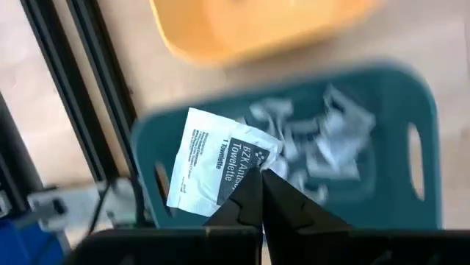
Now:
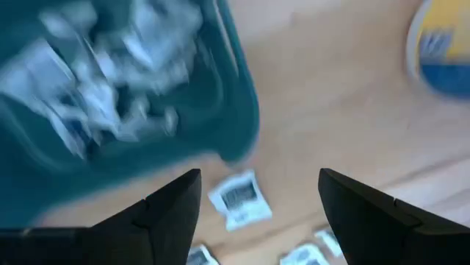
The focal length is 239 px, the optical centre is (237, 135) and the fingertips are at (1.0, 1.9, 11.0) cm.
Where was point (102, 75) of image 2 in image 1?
[282, 155]
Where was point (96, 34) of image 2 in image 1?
[285, 123]
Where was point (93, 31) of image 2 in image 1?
[285, 121]
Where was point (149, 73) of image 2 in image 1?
[329, 167]
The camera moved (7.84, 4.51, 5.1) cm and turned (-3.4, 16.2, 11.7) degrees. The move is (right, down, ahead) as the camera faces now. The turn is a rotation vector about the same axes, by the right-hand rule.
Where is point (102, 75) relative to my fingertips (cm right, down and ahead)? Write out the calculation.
Same point in image 1: (282, 155)
Lens distortion: small
With the camera's turn undone = (282, 155) rotated by (3.4, -16.2, -11.7) degrees = (216, 138)
Shift in x = 216 - 102 = 114 px
Pixels from centre = 216 - 237 = -21 px
Depth = (focal length × move right - pixels from centre × move ahead) / shift = (239 × 7.84 - (-21) × 5.1) / 114 = (1873.76 - (-107.1)) / 114 = 1980.86 / 114 = 17.4 cm
Right of the camera = (x - centre x) × depth / focal length = (102 - 237) × 17.4 / 239 = -9.8 cm
Down from the camera = (y - centre y) × depth / focal length = (75 - 135) × 17.4 / 239 = -4.4 cm
Offset = (right, down, depth) - fingertips = (-9.8, -4.4, 17.4) - (1.0, 1.9, 11.0) = (-10.8, -6.3, 6.4) cm
Between the fingers? no
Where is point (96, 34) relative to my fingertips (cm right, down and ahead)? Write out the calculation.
Same point in image 1: (285, 123)
Lens distortion: small
With the camera's turn undone = (285, 123) rotated by (3.4, -16.2, -11.7) degrees = (212, 106)
Shift in x = 212 - 96 = 116 px
Pixels from centre = 212 - 237 = -25 px
Depth = (focal length × move right - pixels from centre × move ahead) / shift = (239 × 7.84 - (-25) × 5.1) / 116 = (1873.76 - (-127.5)) / 116 = 2001.26 / 116 = 17.3 cm
Right of the camera ≈ -10.4 cm
Down from the camera ≈ -7.3 cm
Offset = (right, down, depth) - fingertips = (-10.4, -7.3, 17.3) - (1.0, 1.9, 11.0) = (-11.4, -9.2, 6.3) cm
Between the fingers? no
